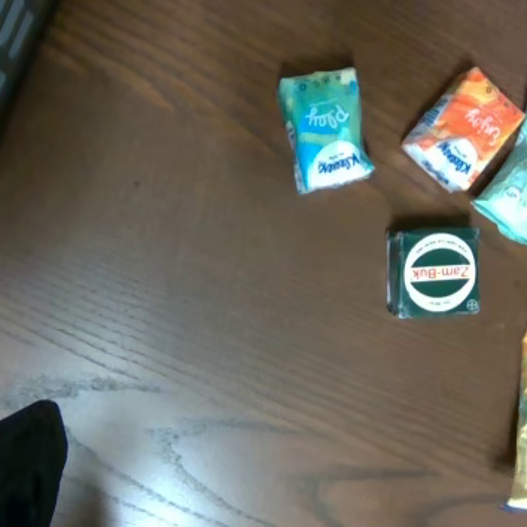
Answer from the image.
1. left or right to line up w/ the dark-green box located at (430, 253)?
Confirmed: right.
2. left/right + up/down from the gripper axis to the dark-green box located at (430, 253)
It's 96 mm to the right and 73 mm down.
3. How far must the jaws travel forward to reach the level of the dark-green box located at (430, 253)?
Around 237 mm to go.
